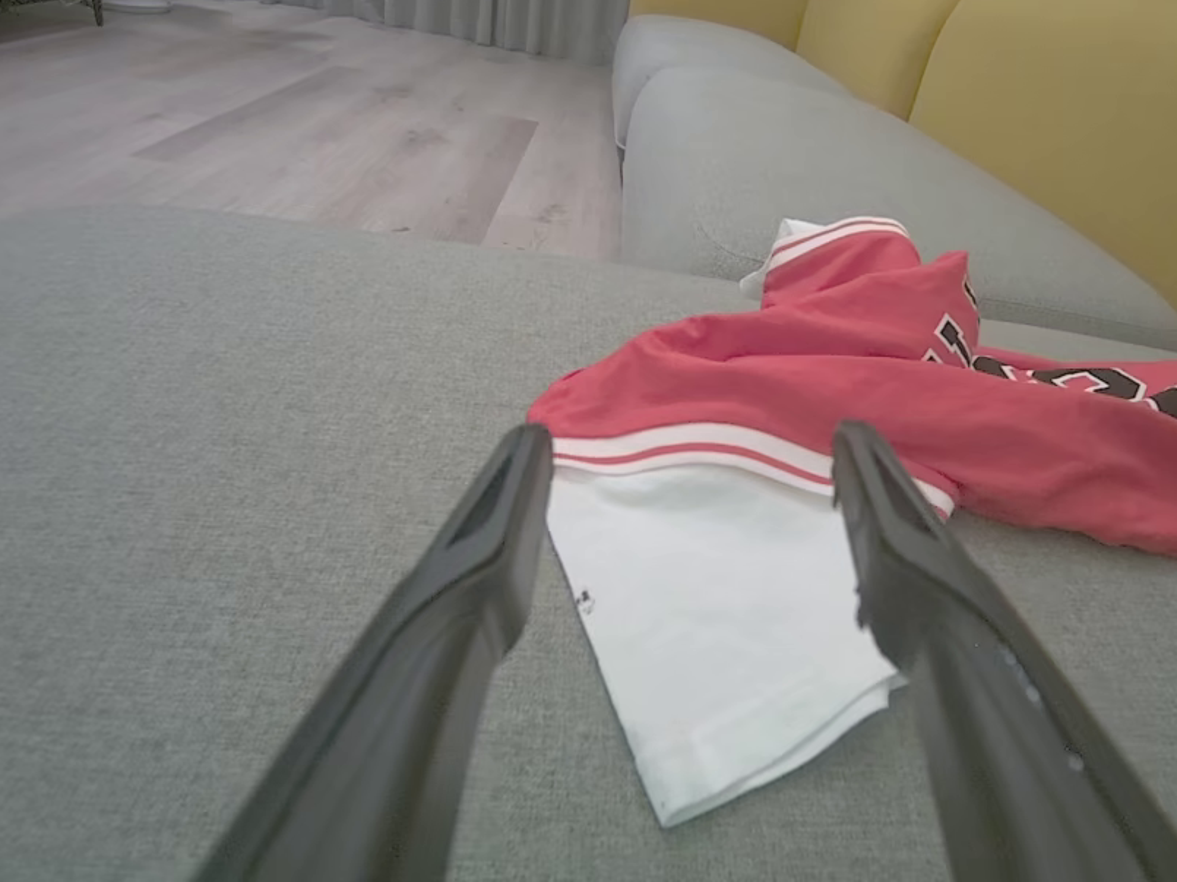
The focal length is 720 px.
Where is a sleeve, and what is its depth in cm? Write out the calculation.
Pixel: (702, 588)
Edges: (673, 467), (786, 775)
Size in pixels = √((786 - 673)² + (775 - 467)²) = 328 px
Physical size ≈ 10.1 cm
Distance from the camera = focal length · physical size / size in pixels = 720 · 10.1 / 328 = 22.2 cm
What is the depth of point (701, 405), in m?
0.260
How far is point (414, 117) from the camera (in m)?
2.014
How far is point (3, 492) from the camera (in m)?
0.204
